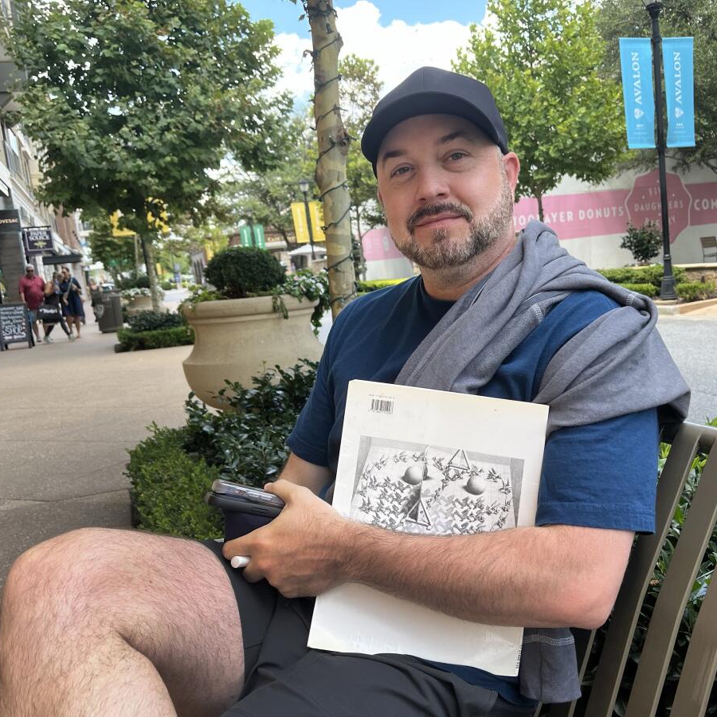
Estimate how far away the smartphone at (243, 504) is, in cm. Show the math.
Opposite edges: (206, 501), (281, 509)
Actual size across the line of sight ≈ 17.3 cm
Apparent size = √((281 − 206)² + (509 − 501)²) = 75 px
Focal length ≈ 710 px
Distance from the camera = focal length × actual size ÷ apparent size = 710 × 17.3 ÷ 75 = 163.8 cm
